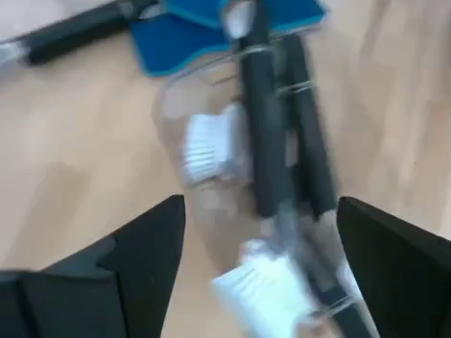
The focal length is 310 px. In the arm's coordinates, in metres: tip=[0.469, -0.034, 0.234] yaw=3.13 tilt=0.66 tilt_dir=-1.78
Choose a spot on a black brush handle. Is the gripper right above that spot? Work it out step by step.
Black brush handle: at (99, 22)
Going straight down, the gripper lands at: (208, 242)
Error right in the picture ~ -0.125 m
Error up in the picture ~ 0.227 m
Picture right, in the arm's axes = (cos(yaw), sin(yaw)) = (cos(3.13), sin(3.13)) = (-1.000, 0.012)
Picture up, in the arm's axes = (-sin(yaw), cos(yaw)) = (-0.012, -1.000)
Move = error right * picture right + error up * picture up = -0.125 * (-1.000, 0.012) + 0.227 * (-0.012, -1.000) = (0.122, -0.229) m
Target = tip + move = (0.469, -0.034) + (0.122, -0.229) = (0.591, -0.263) m
Length of the move = sqrt(0.122**2 + (-0.229)**2) = 0.259 m
Lined up (within 0.02 m)? 0.259 >= 0.02, so no
